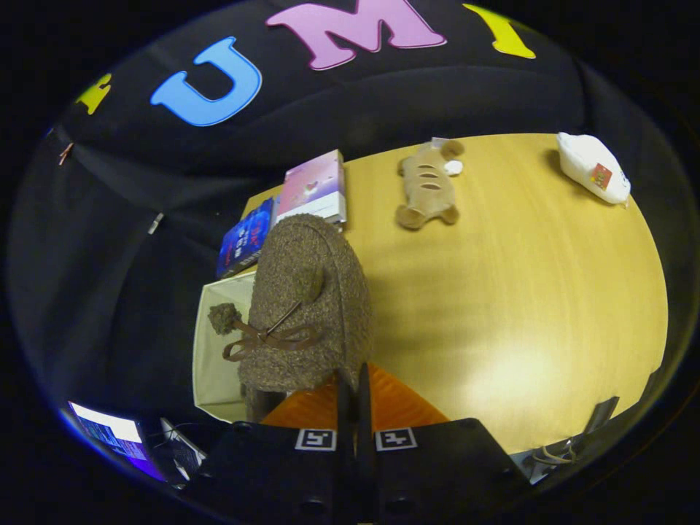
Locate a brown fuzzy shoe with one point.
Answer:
[310, 306]

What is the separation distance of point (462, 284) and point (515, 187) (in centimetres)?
27.1

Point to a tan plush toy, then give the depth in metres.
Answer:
(426,189), 0.409 metres

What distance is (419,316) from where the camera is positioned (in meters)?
0.376

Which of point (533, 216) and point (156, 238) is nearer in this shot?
point (533, 216)

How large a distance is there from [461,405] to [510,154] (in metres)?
0.606

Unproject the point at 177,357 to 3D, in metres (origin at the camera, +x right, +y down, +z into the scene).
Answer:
(-0.752, 0.458, 0.755)

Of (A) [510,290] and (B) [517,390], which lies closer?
(B) [517,390]

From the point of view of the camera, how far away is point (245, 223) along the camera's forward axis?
65.2 centimetres

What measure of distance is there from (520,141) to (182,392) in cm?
156.7

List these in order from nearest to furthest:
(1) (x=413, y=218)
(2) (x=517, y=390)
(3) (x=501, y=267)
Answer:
1. (2) (x=517, y=390)
2. (3) (x=501, y=267)
3. (1) (x=413, y=218)

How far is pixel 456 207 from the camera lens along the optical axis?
433 millimetres

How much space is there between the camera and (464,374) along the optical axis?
0.296 meters

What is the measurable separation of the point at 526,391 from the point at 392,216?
1.503ft

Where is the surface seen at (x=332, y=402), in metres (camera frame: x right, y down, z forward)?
(-0.009, 0.076, 0.095)

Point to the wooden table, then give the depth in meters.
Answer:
[525, 292], 0.304 meters

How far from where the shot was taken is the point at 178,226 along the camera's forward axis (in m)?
0.924

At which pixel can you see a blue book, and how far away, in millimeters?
(244, 237), 614 millimeters

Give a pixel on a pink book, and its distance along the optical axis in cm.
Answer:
(313, 186), 52.0 cm

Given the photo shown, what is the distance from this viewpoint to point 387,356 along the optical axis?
37.1cm

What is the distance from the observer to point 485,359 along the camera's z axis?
29.1cm

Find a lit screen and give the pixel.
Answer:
[106,430]

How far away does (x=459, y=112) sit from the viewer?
490mm
